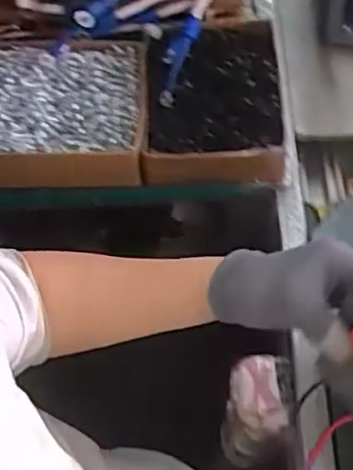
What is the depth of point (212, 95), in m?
0.627
